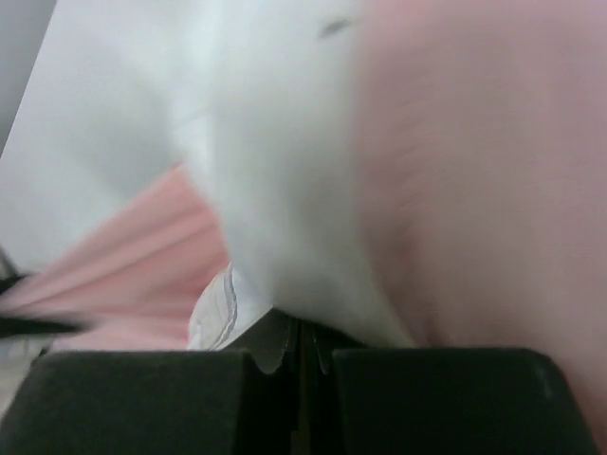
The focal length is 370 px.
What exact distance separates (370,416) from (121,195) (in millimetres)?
387

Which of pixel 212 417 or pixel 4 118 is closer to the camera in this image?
pixel 212 417

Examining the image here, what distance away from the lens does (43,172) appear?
1.388 feet

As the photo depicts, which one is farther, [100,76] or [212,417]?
[100,76]

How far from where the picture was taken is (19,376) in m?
0.39

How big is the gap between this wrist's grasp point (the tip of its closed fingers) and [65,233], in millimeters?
365

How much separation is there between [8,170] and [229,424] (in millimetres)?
565

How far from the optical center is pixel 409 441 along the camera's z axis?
2.9cm

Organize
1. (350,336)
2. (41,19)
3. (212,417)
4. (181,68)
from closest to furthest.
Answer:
(212,417) → (350,336) → (181,68) → (41,19)

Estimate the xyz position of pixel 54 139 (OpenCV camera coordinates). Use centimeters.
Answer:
(-28.5, -10.2, 41.5)

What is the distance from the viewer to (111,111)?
37.6 cm

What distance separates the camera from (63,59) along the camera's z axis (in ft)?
1.36

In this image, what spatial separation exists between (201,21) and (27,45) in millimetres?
283

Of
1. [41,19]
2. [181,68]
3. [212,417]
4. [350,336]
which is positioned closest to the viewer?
[212,417]

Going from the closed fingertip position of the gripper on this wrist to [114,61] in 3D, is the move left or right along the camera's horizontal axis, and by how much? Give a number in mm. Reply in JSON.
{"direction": "left", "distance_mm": 196}

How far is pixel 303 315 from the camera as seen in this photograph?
4.03 inches

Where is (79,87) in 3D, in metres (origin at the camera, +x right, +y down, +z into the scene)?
(-0.248, -0.154, 0.400)

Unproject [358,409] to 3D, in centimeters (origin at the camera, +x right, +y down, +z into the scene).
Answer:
(0.4, 1.5, 3.1)

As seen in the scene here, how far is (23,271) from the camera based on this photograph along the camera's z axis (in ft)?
1.42

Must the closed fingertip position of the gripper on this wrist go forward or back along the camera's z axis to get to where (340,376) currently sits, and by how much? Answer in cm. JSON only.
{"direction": "back", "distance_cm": 11.5}

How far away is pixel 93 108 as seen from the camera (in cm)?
38.9

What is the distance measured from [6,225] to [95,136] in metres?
0.19

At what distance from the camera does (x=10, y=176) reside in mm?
450

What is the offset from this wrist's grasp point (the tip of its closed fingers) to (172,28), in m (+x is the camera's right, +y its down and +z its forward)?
(-0.125, -0.211, 0.196)

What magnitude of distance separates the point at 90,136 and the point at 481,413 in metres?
0.45

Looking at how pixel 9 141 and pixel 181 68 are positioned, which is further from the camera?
pixel 9 141
